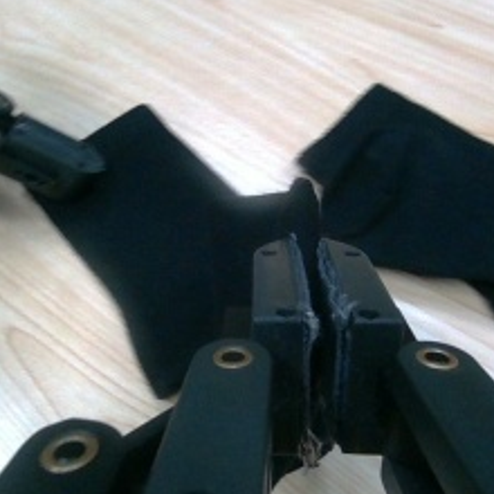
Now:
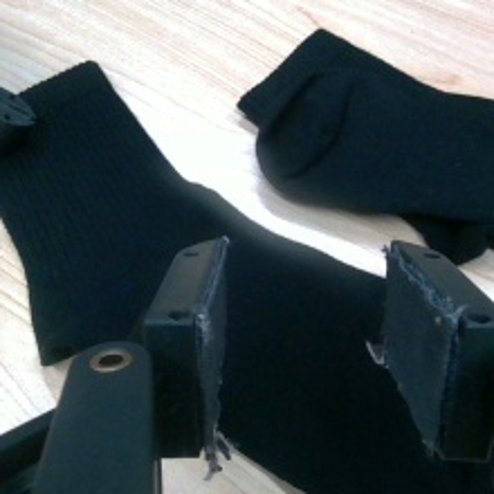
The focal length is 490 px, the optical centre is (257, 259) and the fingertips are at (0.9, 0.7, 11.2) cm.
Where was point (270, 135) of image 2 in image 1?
[331, 193]
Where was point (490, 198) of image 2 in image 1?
out of view
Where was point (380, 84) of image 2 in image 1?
[440, 142]
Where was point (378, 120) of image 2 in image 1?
[439, 179]
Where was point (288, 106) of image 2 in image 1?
[349, 164]
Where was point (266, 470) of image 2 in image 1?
out of view
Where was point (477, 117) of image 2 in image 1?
out of view
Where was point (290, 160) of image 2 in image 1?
[350, 219]
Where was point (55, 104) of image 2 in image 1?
[117, 154]
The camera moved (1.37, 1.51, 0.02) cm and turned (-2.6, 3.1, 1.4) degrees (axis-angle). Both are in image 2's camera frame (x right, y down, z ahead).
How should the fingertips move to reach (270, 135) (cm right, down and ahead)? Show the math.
Match in image 1: (331, 193)
Lens distortion: small
Without the rotation = (331, 193) rotated by (2.6, -3.1, -1.4) degrees = (303, 169)
Shift in y = 169 - 135 = 34 px
Pixels from centre = 169 - 259 = -90 px
Depth = (focal length × move down - pixels from centre × move ahead) / shift = (490 × 1.51 - (-90) × 0.02) / 34 = (739.9 - (-1.8)) / 34 = 741.7 / 34 = 21.8 cm
Right of the camera = (x - centre x) × depth / focal length = (270 - 257) × 21.8 / 490 = 0.6 cm
Down from the camera = (y - centre y) × depth / focal length = (135 - 259) × 21.8 / 490 = -5.5 cm
Offset = (right, down, depth) - fingertips = (0.6, -5.5, 21.8) - (0.9, 0.7, 11.2) = (-0.3, -6.2, 10.6) cm
If I closed now, would that point be between the fingertips? no
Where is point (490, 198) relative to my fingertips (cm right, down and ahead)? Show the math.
Match in image 1: out of view, so can't triangulate
Depth by eye ≈ 19.0 cm
Right of the camera = (x - centre x) × depth / focal length = (490 - 257) × 19.0 / 490 = 9.0 cm
Down from the camera = (y - centre y) × depth / focal length = (198 - 259) × 19.0 / 490 = -2.4 cm
Offset = (right, down, depth) - fingertips = (9.0, -2.4, 19.0) - (0.9, 0.7, 11.2) = (8.1, -3.1, 7.8) cm
If I closed now, would that point be between the fingertips? no
